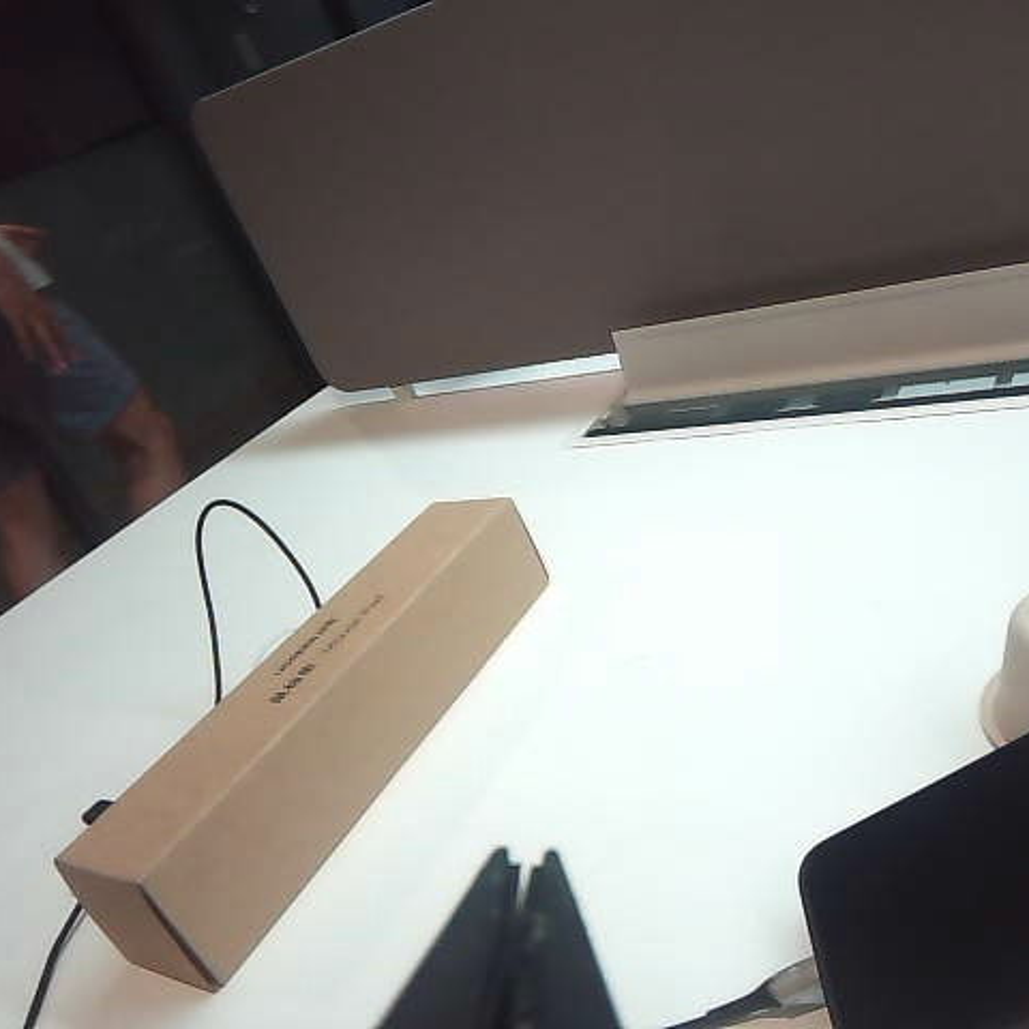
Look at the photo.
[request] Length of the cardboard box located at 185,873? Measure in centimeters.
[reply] 29.5 cm.
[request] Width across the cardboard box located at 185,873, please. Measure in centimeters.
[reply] 8.9 cm.
